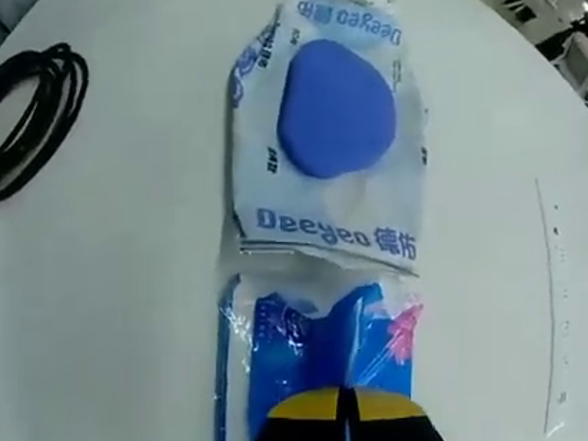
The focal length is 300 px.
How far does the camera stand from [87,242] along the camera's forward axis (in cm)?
12.8

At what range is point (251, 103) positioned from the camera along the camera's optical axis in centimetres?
16.3

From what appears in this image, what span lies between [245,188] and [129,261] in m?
0.068

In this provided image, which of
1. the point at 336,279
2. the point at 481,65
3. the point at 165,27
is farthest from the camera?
the point at 481,65

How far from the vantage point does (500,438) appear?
0.514ft

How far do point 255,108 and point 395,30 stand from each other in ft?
0.487

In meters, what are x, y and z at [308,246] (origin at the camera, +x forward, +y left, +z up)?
(0.137, -0.006, -0.012)

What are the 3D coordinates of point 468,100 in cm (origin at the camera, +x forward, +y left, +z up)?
(25.6, -17.1, 12.9)

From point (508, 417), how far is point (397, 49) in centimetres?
32.7

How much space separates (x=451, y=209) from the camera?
0.661 feet

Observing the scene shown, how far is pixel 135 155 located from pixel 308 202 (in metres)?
0.100

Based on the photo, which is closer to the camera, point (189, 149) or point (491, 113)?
point (189, 149)

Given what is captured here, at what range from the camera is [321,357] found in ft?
0.403

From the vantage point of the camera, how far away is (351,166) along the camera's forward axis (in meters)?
0.168

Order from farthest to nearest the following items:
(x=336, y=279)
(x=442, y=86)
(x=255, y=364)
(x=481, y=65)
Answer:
(x=481, y=65) > (x=442, y=86) > (x=336, y=279) > (x=255, y=364)

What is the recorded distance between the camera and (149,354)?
122 mm

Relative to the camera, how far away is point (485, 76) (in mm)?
291

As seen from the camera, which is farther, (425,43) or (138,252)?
(425,43)

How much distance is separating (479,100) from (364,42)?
0.155m

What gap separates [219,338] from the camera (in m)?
0.134

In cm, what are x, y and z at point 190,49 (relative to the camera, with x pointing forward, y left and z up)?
(17.6, 7.5, 11.8)

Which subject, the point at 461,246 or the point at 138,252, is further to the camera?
the point at 461,246

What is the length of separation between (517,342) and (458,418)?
0.091 m
